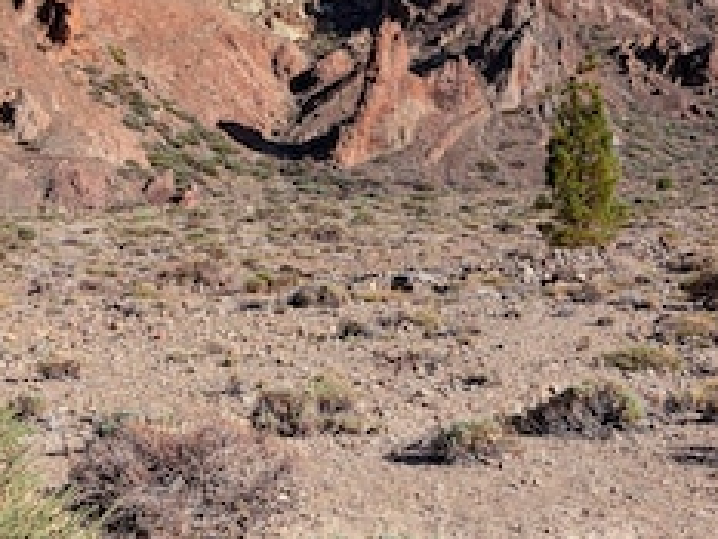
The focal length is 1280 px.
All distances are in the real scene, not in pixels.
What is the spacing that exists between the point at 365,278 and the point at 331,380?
12.1m

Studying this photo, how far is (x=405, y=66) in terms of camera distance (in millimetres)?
60309

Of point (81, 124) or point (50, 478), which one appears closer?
point (50, 478)

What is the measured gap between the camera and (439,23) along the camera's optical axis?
68.4m

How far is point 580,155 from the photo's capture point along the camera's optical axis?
31.1m

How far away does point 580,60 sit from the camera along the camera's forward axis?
68.3 m

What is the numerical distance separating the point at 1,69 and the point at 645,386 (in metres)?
39.2

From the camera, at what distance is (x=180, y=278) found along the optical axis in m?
25.8

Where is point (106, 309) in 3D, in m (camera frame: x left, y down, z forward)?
(3.83, 0.63, 21.01)

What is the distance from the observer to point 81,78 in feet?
177

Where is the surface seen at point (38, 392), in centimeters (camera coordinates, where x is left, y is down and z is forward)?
(330, 130, 1432)

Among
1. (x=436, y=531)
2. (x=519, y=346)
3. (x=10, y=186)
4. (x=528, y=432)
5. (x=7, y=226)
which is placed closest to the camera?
(x=436, y=531)

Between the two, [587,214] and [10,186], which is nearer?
[587,214]

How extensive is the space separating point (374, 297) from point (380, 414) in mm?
9388

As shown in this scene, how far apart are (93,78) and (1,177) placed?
1286 cm

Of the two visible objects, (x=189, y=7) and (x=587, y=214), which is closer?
(x=587, y=214)

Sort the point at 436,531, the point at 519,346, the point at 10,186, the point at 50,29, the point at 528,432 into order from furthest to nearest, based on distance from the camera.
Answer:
the point at 50,29, the point at 10,186, the point at 519,346, the point at 528,432, the point at 436,531

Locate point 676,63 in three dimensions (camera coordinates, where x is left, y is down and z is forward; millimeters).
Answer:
(-17816, -11711, 70736)

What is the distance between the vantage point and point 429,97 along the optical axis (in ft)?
198

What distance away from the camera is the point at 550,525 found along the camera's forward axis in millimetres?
9668

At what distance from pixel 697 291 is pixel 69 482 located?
15.7 metres

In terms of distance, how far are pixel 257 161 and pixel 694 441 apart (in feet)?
146

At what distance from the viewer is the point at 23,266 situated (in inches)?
1090
